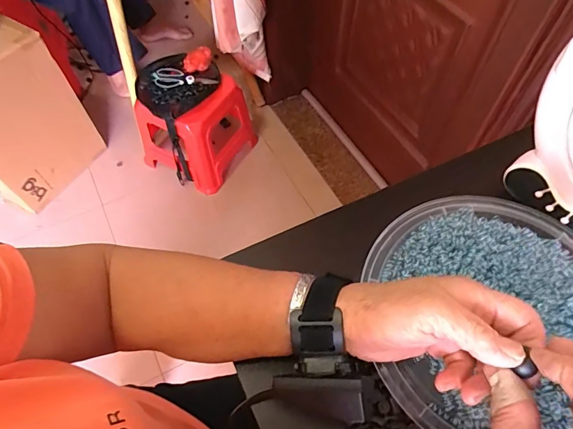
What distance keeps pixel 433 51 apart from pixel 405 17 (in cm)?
12.2

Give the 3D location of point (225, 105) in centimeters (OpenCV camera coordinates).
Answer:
(-18.3, -33.0, 120.4)

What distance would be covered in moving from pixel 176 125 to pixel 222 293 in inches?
38.40

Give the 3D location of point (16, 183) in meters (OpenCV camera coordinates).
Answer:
(-0.855, -0.099, 1.258)

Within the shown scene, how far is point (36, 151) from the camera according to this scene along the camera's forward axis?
1292 mm

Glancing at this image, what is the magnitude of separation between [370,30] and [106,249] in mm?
1041

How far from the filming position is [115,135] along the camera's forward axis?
1495mm

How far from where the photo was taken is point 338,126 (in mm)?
1659

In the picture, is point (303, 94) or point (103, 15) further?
point (303, 94)

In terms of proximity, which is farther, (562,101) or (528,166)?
(528,166)

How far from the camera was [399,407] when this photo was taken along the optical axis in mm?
309

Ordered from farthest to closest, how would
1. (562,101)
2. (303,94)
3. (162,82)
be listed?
(303,94), (162,82), (562,101)

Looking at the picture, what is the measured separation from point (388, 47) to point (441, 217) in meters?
0.801

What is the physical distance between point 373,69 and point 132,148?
887 millimetres

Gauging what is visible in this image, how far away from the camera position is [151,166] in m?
1.431

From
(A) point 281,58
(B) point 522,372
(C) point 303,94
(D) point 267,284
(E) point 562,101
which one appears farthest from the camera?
(C) point 303,94

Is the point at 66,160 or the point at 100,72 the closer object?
the point at 66,160

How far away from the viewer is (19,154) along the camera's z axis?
1256mm

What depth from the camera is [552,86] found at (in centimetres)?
35.3

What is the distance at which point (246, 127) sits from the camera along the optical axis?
54.38 inches

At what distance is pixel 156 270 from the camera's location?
0.317 metres

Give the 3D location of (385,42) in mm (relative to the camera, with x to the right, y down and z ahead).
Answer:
(267, -466, 1080)

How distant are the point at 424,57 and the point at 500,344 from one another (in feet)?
2.893
